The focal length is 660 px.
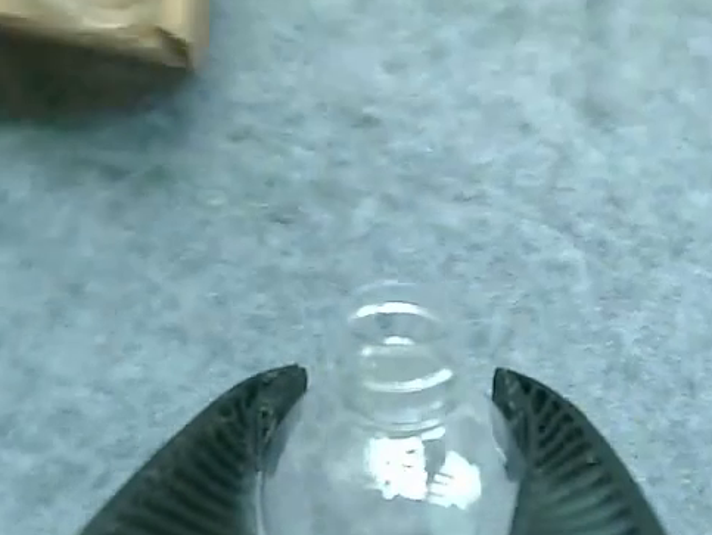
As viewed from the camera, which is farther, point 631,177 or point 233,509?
point 631,177

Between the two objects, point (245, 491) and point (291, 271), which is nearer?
point (245, 491)

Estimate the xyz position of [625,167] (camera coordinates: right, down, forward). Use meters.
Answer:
(0.081, -0.030, 0.196)

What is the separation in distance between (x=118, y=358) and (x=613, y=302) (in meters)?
0.146

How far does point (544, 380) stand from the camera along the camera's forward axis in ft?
0.657

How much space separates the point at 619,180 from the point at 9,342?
0.588ft

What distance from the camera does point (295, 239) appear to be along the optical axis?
7.45 inches

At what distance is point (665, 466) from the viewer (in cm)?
20.7

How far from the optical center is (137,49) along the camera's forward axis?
156 millimetres

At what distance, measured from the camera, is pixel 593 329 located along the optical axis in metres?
0.200

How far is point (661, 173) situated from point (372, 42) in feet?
0.313

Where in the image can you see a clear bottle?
[397,414]

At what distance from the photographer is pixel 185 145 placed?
184 millimetres

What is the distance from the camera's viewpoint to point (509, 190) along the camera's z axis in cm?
19.4

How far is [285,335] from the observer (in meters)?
0.192

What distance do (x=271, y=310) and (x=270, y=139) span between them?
1.89 inches

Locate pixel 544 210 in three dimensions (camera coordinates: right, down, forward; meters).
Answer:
(0.056, -0.017, 0.195)
